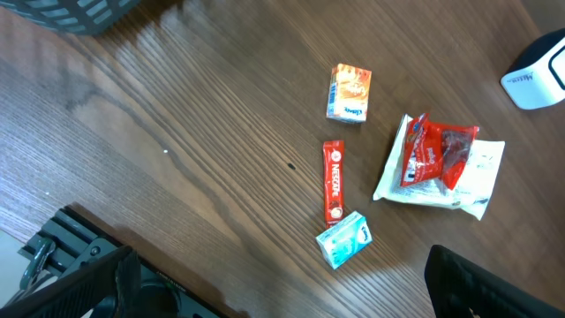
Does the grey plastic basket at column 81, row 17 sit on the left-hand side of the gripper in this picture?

Yes

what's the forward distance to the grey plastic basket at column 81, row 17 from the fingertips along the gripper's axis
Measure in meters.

Estimated 0.229 m.

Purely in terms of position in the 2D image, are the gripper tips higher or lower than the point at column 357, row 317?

In the 2D image, the gripper tips appear higher than the point at column 357, row 317.

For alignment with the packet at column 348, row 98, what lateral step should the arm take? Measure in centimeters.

Approximately 9.0 cm right.

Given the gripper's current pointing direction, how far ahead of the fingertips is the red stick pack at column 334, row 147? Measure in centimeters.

Still 30.9 cm.

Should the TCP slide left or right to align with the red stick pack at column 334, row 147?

right

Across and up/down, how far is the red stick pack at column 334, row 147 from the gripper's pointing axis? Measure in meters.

You'd move 0.074 m right and 0.093 m down.

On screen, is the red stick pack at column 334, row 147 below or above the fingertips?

The red stick pack at column 334, row 147 appears above the fingertips in the frame.

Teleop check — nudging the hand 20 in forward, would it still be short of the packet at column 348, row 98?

No

